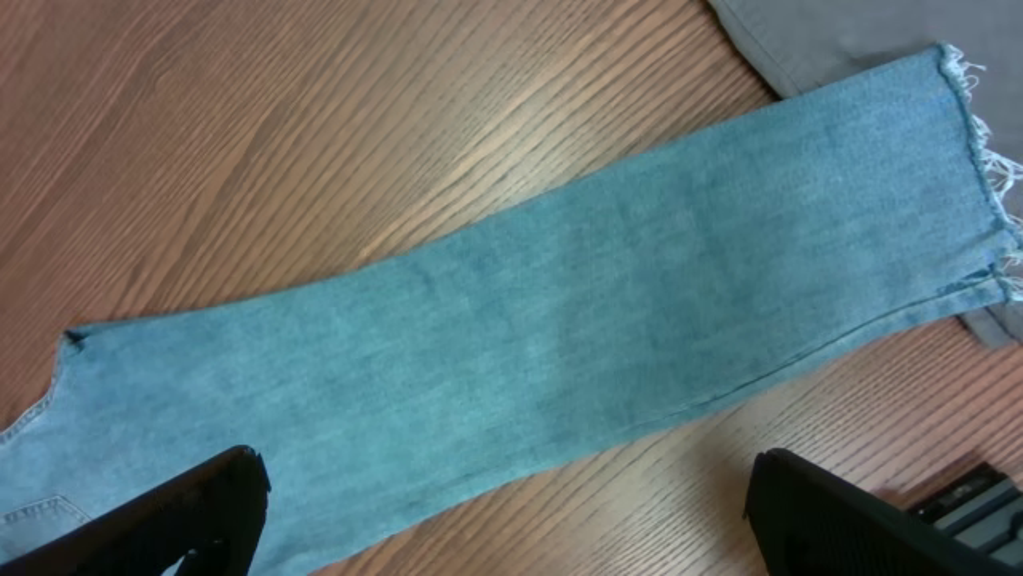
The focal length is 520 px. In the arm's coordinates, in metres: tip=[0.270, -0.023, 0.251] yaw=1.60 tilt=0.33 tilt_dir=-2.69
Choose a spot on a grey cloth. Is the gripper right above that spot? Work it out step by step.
Grey cloth: at (800, 39)
Where the gripper would land: (563, 289)
Offset right in the picture ≈ 0.132 m
Offset up in the picture ≈ 0.148 m
Picture right, in the arm's axes = (cos(yaw), sin(yaw)) = (cos(1.60), sin(1.60)) = (-0.029, 1.000)
Picture up, in the arm's axes = (-sin(yaw), cos(yaw)) = (-1.000, -0.029)
Move = offset right * picture right + offset up * picture up = 0.132 * (-0.029, 1.000) + 0.148 * (-1.000, -0.029) = (-0.152, 0.128) m
Target = tip + move = (0.270, -0.023) + (-0.152, 0.128) = (0.118, 0.105) m
Distance to move = sqrt((-0.152)^2 + 0.128^2) = 0.199 m
Lined up (within 0.02 m)? 0.199 >= 0.02, so no
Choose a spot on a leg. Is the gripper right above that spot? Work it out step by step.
Leg: at (558, 320)
Where the gripper would land: (563, 289)
Offset right in the picture ≈ -0.004 m
Offset up in the picture ≈ -0.022 m
Picture right, in the arm's axes = (cos(yaw), sin(yaw)) = (cos(1.60), sin(1.60)) = (-0.029, 1.000)
Picture up, in the arm's axes = (-sin(yaw), cos(yaw)) = (-1.000, -0.029)
Move = offset right * picture right + offset up * picture up = -0.004 * (-0.029, 1.000) + (-0.022) * (-1.000, -0.029) = (0.022, -0.003) m
Target = tip + move = (0.270, -0.023) + (0.022, -0.003) = (0.292, -0.026) m
Distance to move = sqrt(0.022^2 + (-0.003)^2) = 0.022 m
Lined up (within 0.02 m)? 0.022 >= 0.02, so no
